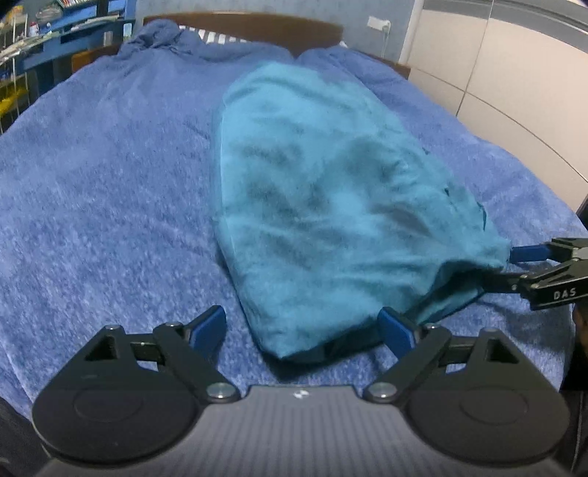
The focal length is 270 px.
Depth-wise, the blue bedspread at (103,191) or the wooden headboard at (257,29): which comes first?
blue bedspread

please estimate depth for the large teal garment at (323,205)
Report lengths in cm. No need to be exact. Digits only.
26

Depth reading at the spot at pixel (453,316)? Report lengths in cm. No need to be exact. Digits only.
23

